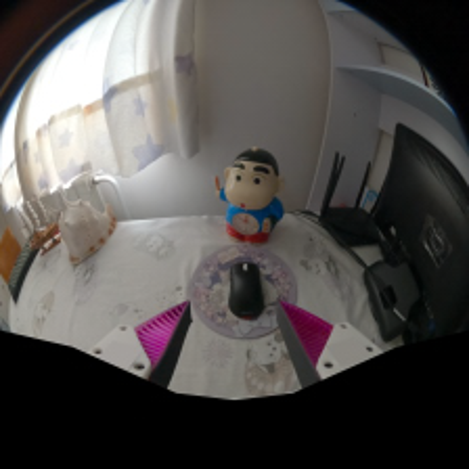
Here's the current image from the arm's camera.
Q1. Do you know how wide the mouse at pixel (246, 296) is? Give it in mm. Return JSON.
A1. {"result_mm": 56}

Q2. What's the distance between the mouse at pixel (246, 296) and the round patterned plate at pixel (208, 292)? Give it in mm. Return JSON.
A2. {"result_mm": 85}

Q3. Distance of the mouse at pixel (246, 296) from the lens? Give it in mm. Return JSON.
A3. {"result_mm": 324}

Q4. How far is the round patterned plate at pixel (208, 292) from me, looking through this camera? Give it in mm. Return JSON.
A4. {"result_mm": 364}

